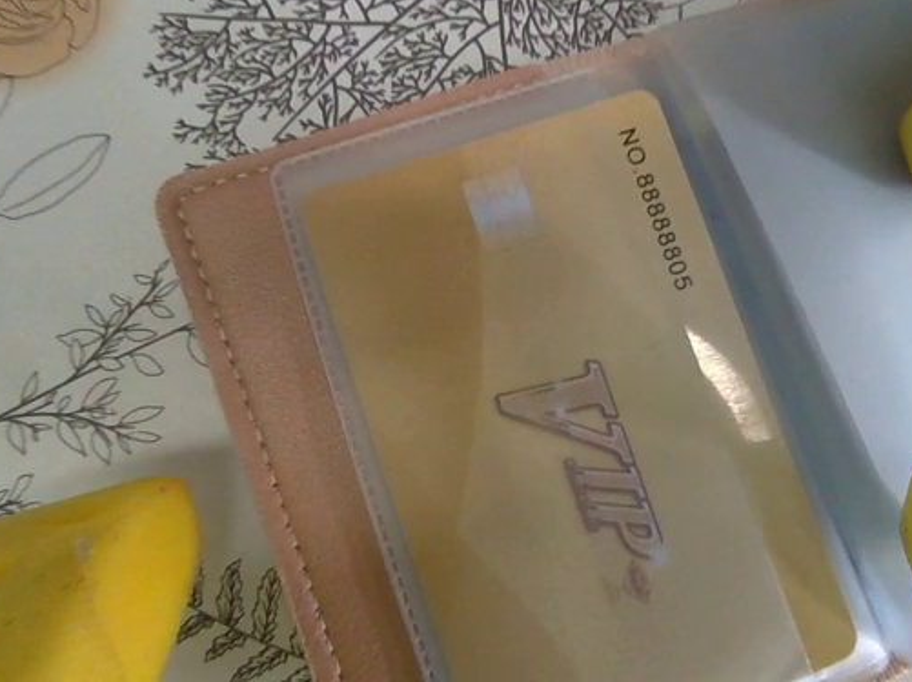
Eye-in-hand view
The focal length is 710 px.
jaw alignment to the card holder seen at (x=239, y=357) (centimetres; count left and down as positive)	[+4.3, -1.5]
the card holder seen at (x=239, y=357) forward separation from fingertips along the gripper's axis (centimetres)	1.2
